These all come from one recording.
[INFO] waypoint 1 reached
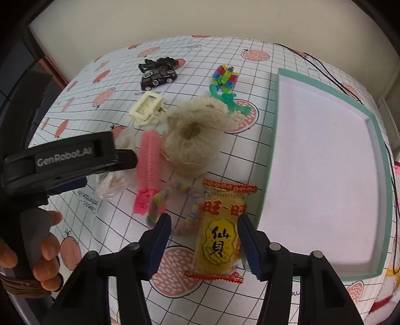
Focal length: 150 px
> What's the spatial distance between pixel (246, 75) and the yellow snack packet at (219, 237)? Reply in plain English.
A string stretched from pixel (246, 75) to the yellow snack packet at (219, 237) would measure 27 cm.
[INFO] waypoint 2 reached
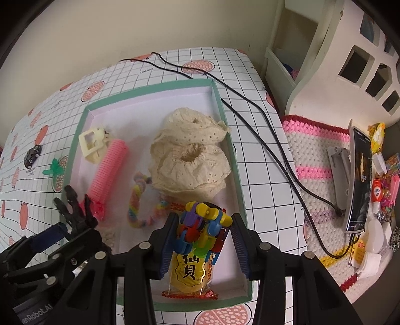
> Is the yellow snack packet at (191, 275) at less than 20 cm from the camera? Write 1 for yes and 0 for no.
1
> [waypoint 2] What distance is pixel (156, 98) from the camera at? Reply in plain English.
By my estimate, pixel (156, 98) is 23 cm from the camera.
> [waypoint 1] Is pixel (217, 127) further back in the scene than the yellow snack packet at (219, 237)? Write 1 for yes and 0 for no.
1
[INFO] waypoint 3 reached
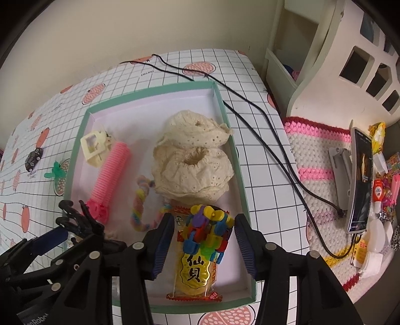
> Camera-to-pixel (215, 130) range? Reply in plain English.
The distance between the lens and pixel (215, 130) is 15 cm.
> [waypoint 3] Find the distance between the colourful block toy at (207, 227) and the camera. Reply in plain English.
In camera coordinates, the colourful block toy at (207, 227) has a depth of 10 cm.
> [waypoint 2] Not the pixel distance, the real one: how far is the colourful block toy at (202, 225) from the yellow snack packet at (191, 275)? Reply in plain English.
Measured point to point, the colourful block toy at (202, 225) and the yellow snack packet at (191, 275) are 6 cm apart.
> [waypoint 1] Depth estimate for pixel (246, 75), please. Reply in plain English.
The camera's distance to pixel (246, 75) comes out to 23 cm.
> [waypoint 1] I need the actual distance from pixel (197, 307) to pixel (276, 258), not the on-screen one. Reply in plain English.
Measured in 3D, the distance from pixel (197, 307) to pixel (276, 258) is 13 cm.
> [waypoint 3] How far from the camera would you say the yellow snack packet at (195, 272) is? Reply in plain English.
The yellow snack packet at (195, 272) sits 12 cm from the camera.
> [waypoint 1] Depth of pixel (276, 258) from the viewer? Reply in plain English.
From where the picture was taken, pixel (276, 258) is about 7 cm away.
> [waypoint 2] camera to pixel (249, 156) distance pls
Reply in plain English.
The range from the camera to pixel (249, 156) is 19 cm.
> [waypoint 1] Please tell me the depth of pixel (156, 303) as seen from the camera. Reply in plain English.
The range from the camera to pixel (156, 303) is 13 cm.
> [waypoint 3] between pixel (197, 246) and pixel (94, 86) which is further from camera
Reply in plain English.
Out of pixel (197, 246) and pixel (94, 86), the one further from the camera is pixel (94, 86).
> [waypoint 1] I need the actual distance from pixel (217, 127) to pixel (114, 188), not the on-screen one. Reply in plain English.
The actual distance between pixel (217, 127) and pixel (114, 188) is close to 13 cm.
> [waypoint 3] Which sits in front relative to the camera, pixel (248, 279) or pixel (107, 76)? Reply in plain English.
Of pixel (248, 279) and pixel (107, 76), the lower depth value goes to pixel (248, 279).
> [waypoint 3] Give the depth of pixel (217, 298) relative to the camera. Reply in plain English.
From the lens, pixel (217, 298) is about 12 cm away.
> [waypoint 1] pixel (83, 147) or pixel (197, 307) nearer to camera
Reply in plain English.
When pixel (83, 147) and pixel (197, 307) are compared by distance to the camera, the closer is pixel (83, 147).
